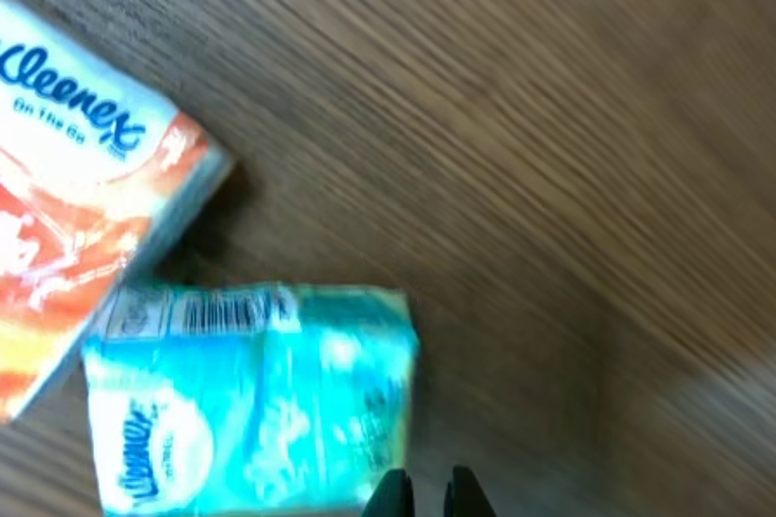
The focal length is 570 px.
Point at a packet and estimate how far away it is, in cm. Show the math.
Pixel: (250, 377)
Endpoints: (89, 404), (409, 400)
Span in pixels = √((409 − 89)² + (404 − 400)²) = 320 px
Actual span ≈ 6.7 cm
Distance from the camera = focal length × actual span ÷ span in pixels = 570 × 6.7 ÷ 320 = 11.9 cm
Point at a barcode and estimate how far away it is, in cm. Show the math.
Pixel: (219, 314)
Endpoints: (182, 315), (293, 310)
Span in pixels = √((293 − 182)² + (315 − 310)²) = 111 px
Actual span ≈ 2.3 cm
Distance from the camera = focal length × actual span ÷ span in pixels = 570 × 2.3 ÷ 111 = 11.8 cm
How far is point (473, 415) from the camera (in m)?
0.17
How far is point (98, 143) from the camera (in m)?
0.11
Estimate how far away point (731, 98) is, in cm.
16.3
